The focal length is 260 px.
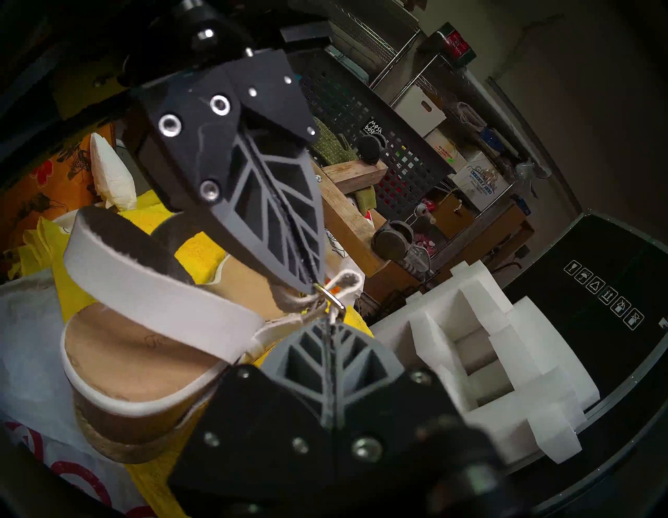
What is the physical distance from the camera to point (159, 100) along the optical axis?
59 millimetres

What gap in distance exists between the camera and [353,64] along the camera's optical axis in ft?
5.703

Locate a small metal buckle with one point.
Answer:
(328, 295)

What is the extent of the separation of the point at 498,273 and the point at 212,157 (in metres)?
2.806

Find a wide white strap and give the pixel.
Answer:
(162,288)

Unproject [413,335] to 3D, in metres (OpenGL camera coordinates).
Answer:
(0.351, -0.348, -1.040)

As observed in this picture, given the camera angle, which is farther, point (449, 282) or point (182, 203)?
point (449, 282)

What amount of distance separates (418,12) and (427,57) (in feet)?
1.424

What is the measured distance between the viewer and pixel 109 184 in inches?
9.49

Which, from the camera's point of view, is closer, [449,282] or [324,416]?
[324,416]

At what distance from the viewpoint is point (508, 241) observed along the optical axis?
2.603 m

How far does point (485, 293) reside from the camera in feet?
3.010

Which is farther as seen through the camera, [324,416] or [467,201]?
[467,201]

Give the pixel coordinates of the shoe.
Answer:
(145, 361)

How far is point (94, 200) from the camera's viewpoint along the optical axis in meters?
0.252

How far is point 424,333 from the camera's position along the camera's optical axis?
101.4 centimetres

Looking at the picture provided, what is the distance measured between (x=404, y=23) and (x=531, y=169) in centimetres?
150.8

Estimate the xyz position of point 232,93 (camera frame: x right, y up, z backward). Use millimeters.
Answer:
(-31, 50, -74)

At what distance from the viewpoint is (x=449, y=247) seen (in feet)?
7.897

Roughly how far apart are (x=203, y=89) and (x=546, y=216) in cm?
331.5
